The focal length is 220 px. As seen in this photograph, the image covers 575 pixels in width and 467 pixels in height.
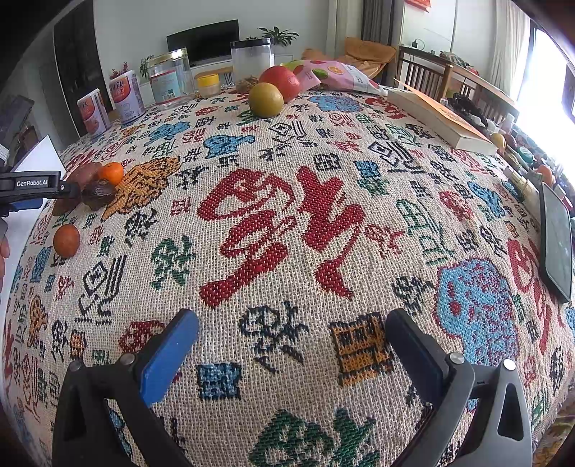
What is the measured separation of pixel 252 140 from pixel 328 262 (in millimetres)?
167

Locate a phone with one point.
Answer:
(557, 244)

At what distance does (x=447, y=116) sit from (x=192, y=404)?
1.446 feet

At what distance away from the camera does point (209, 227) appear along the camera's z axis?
146mm

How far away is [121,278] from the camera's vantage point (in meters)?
0.122

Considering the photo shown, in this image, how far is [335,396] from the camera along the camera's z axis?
0.283ft

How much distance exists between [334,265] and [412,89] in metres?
0.409

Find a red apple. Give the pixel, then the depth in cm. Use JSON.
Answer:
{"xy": [280, 83], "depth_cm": 25.7}

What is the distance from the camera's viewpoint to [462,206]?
15.9cm

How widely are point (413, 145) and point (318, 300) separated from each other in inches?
9.39

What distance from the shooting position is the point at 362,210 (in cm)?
15.5

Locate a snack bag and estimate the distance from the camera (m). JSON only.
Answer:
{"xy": [334, 75], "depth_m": 0.318}

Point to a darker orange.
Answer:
(67, 241)

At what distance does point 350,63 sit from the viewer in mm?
1316

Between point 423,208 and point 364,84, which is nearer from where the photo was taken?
point 423,208

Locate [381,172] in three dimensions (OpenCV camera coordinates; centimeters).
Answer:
(8.5, -7.0, 18.6)

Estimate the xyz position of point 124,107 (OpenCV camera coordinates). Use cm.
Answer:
(-35.3, -29.6, 29.7)

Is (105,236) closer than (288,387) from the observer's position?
No

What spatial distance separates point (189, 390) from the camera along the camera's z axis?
8.6cm

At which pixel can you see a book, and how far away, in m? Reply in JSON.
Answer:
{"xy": [438, 122], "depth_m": 0.248}

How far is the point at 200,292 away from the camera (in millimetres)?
119

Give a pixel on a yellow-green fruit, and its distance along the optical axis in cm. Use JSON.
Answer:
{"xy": [266, 100], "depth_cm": 23.6}

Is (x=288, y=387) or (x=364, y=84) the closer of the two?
(x=288, y=387)
